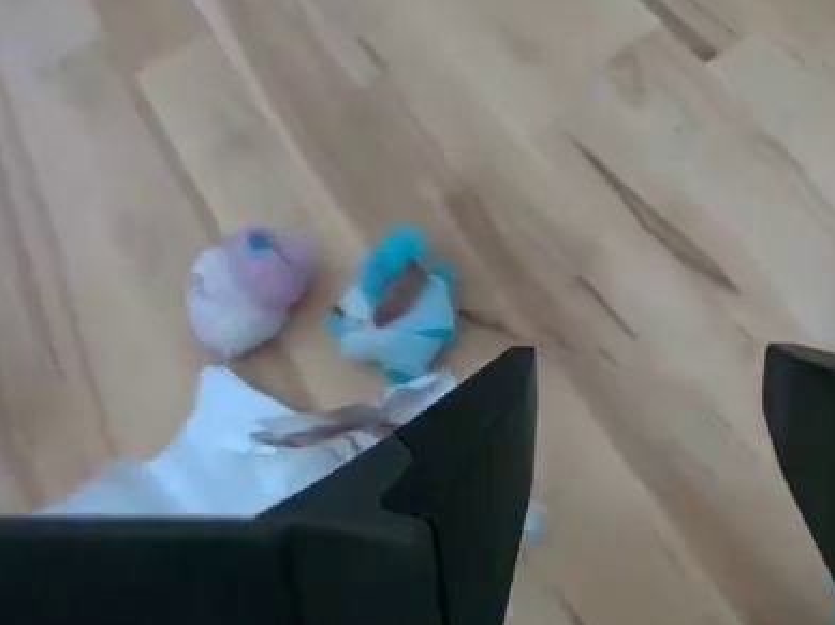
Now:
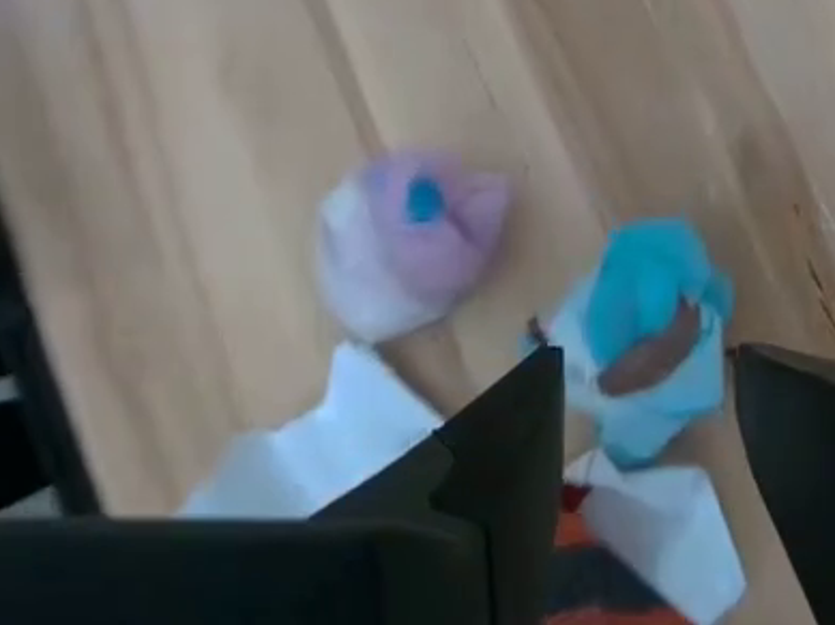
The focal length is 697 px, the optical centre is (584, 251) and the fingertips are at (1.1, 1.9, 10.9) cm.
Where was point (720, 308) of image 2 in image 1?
[445, 279]
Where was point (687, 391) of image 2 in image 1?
[429, 317]
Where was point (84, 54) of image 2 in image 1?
[7, 244]
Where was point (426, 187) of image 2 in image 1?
[259, 235]
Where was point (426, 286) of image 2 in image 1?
[265, 293]
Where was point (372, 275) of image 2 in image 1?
[229, 294]
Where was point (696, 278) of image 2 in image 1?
[419, 248]
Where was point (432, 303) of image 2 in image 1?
[269, 310]
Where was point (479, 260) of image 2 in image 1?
[298, 285]
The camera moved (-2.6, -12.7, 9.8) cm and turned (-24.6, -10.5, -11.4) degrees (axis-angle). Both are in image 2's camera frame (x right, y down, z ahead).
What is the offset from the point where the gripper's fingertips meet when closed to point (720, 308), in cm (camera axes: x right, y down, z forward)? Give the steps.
In image 1: (445, 279)
Lens distortion: small
Without the rotation = (445, 279) rotated by (24.6, 10.5, 11.4) degrees = (598, -49)
Parallax in y = -49 − 308 = -357 px
Pixels from centre = -49 − 251 = -300 px
Depth = (focal length × move down − pixels from centre × move ahead) ÷ parallax = (697 × (-12.7) − (-300) × 9.8) ÷ (-357) = (-8851.9 − (-2940)) ÷ (-357) = -5911.9 ÷ (-357) = 16.6 cm
Right of the camera = (x − centre x) × depth ÷ focal length = (720 − 584) × 16.6 ÷ 697 = 3.2 cm
Down from the camera = (y − centre y) × depth ÷ focal length = (308 − 251) × 16.6 ÷ 697 = 1.4 cm
Offset = (right, down, depth) − fingertips = (3.2, 1.4, 16.6) − (1.1, 1.9, 10.9) = (2.1, -0.5, 5.7) cm
Would the fingertips close on that exact spot? no
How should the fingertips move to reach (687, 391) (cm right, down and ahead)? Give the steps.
In image 1: (429, 317)
Lens distortion: small
Without the rotation = (429, 317) rotated by (24.6, 10.5, 11.4) degrees = (576, -9)
Parallax in y = -9 − 391 = -400 px
Pixels from centre = -9 − 251 = -260 px
Depth = (focal length × move down − pixels from centre × move ahead) ÷ parallax = (697 × (-12.7) − (-260) × 9.8) ÷ (-400) = (-8851.9 − (-2548)) ÷ (-400) = -6303.9 ÷ (-400) = 15.8 cm
Right of the camera = (x − centre x) × depth ÷ focal length = (687 − 584) × 15.8 ÷ 697 = 2.3 cm
Down from the camera = (y − centre y) × depth ÷ focal length = (391 − 251) × 15.8 ÷ 697 = 3.2 cm
Offset = (right, down, depth) − fingertips = (2.3, 3.2, 15.8) − (1.1, 1.9, 10.9) = (1.2, 1.3, 4.9) cm
Would the fingertips close on that exact spot? no
